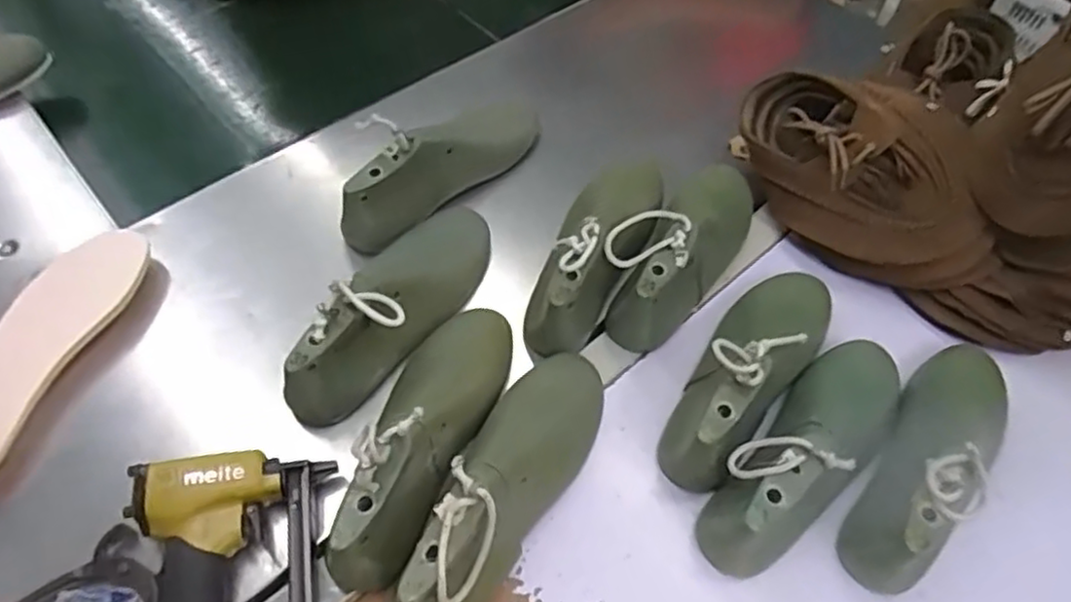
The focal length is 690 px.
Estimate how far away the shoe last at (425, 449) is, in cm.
51.7
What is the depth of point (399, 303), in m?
0.568
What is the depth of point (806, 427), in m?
0.517
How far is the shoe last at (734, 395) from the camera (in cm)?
59.6
